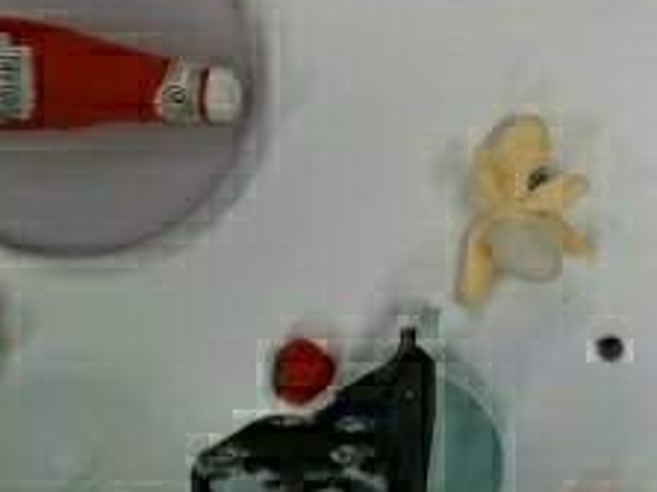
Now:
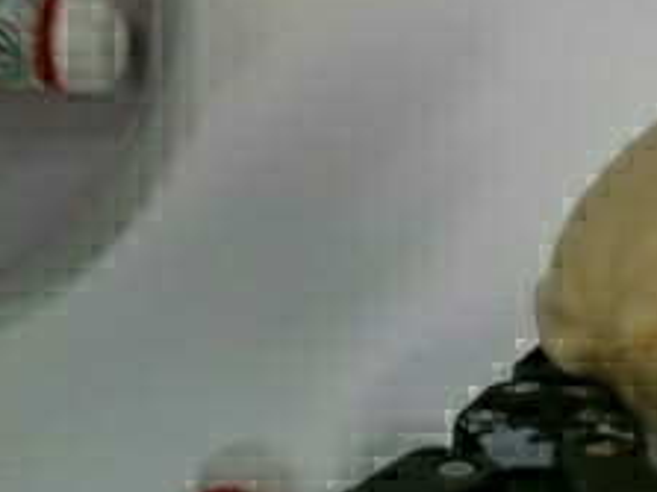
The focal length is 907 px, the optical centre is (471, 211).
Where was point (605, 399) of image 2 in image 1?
on the gripper
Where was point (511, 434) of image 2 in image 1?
on the gripper
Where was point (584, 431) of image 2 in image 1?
on the gripper
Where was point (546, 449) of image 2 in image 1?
on the gripper
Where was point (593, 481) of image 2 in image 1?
on the gripper
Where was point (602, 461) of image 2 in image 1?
on the gripper
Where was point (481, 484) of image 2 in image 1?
on the gripper
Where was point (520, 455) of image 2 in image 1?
on the gripper
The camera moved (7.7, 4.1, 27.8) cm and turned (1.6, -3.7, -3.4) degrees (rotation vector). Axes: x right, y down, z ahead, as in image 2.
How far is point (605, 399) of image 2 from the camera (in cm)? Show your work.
Match in image 1: it moves with the camera, so can't triangulate
Estimated depth ≈ 13.5 cm
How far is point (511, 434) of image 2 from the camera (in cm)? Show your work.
Match in image 1: it moves with the camera, so can't triangulate
Estimated depth ≈ 12.3 cm
